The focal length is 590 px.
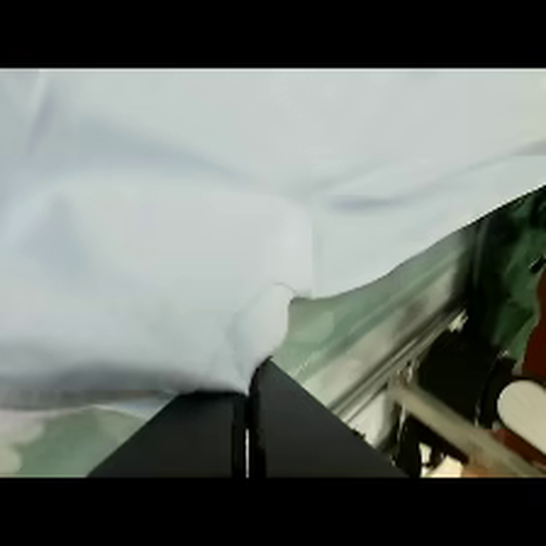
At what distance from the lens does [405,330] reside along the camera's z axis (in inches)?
24.42

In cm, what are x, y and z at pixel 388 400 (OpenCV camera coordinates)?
(14.4, 12.8, 63.0)

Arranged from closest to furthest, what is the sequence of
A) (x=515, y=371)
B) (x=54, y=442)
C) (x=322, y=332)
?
1. (x=54, y=442)
2. (x=322, y=332)
3. (x=515, y=371)

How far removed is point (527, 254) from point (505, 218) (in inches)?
2.09

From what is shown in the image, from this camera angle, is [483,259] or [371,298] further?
[483,259]

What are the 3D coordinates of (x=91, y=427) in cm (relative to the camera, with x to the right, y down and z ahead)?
(-8.4, 7.5, 30.2)

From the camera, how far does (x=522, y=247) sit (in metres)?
0.69

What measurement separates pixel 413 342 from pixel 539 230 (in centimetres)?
21.4

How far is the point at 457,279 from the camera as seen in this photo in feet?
2.29

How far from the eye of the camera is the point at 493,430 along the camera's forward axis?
59.5 centimetres

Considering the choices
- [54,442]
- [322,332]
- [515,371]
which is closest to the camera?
[54,442]

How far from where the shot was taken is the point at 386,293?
559 mm

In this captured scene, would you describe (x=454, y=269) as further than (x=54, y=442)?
Yes

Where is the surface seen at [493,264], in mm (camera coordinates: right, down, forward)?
(289, -22, 708)

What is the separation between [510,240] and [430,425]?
25.2 centimetres

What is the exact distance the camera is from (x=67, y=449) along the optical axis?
11.67 inches

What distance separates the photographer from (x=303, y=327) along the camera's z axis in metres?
0.46

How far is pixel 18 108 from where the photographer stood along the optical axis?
221 millimetres

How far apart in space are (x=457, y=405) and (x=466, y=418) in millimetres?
16

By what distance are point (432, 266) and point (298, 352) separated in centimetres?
24.0

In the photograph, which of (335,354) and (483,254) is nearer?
(335,354)

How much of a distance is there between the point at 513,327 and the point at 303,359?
36.5 cm

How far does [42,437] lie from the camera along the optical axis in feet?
0.94
